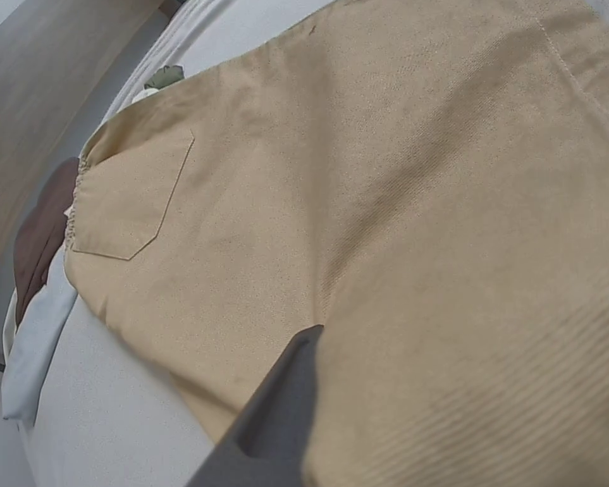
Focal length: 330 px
- measured depth of the point at (47, 150) (inches): 31.9
- distance to the point at (196, 440) minus distance to the point at (488, 77) (inches): 1.8
- distance from camera to the point at (141, 30) (inches): 39.9
- the point at (488, 77) / the point at (47, 150) distance (inches): 43.8
- the point at (307, 149) camera distance (inches): 6.8
